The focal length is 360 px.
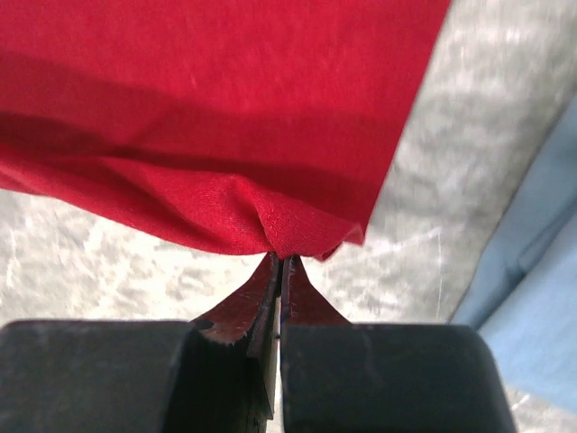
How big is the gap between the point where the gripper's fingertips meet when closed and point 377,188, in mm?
91

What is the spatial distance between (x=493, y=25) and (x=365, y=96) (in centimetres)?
7.2

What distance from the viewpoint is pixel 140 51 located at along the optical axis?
19.4cm

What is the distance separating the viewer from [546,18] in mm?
176

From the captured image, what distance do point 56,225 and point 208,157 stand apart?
12.6 cm

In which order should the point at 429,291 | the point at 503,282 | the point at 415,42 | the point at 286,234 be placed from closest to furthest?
the point at 286,234 < the point at 415,42 < the point at 503,282 < the point at 429,291

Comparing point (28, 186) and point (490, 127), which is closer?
point (490, 127)

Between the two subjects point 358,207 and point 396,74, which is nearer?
point 396,74

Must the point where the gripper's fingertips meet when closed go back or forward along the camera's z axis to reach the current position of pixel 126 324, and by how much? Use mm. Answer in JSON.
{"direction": "back", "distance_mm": 115}

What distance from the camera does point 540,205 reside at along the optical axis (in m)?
0.191

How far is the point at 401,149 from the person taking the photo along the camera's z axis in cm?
20.5

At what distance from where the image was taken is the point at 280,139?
20.7cm

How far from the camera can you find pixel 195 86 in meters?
0.199

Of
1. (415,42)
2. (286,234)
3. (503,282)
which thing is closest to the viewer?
(286,234)

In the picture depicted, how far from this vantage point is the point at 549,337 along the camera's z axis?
0.193 meters

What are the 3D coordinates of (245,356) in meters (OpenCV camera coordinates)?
(-0.007, 0.019, 0.047)

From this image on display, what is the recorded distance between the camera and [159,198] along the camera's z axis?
0.212 m

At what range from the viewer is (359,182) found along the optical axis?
213 mm

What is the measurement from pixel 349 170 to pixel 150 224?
0.405ft

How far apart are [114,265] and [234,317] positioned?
0.210 m

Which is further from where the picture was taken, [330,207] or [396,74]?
[330,207]

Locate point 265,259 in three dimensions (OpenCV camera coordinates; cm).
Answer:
(-1.1, 1.6, 13.0)

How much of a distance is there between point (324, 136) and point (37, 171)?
17.2 cm

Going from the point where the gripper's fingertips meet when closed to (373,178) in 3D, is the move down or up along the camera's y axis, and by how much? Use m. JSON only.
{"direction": "up", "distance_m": 0.040}

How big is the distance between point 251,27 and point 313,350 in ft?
0.627

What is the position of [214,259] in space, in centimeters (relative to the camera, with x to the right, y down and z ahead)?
(-5.6, 3.0, 24.3)

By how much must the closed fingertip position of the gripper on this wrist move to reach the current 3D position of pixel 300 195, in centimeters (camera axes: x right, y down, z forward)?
(0.8, -3.0, 6.9)
